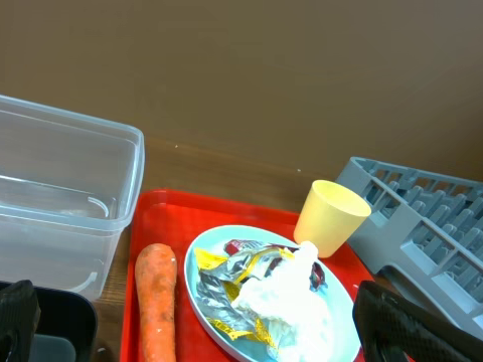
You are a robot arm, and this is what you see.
> How far left or right of the fingertips is the light-blue plate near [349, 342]?
A) right 0.144 m B) left 0.144 m
A) right 0.144 m
> What distance is the light-blue plate from the camera at?
A) 0.636 m B) 1.312 m C) 2.707 m D) 0.308 m
D) 0.308 m
> Say whether I should move up or down, in my camera's view, to point at the light-blue plate.
A) down B) up
A) down
